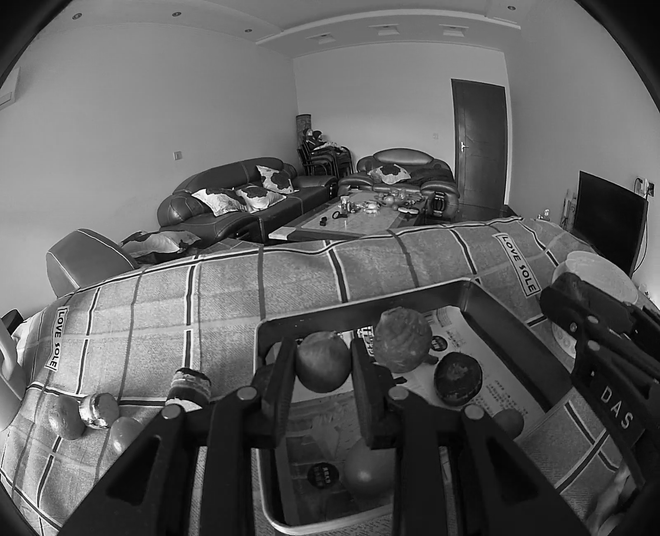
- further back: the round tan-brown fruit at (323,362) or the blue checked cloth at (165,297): blue checked cloth
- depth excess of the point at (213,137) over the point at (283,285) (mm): 2145
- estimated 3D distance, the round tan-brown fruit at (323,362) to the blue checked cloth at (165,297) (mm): 217
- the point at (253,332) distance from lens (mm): 225
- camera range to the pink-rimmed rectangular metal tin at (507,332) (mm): 170
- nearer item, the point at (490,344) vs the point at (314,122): point at (490,344)
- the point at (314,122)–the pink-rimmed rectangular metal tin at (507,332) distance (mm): 4541
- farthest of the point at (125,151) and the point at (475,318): point at (125,151)
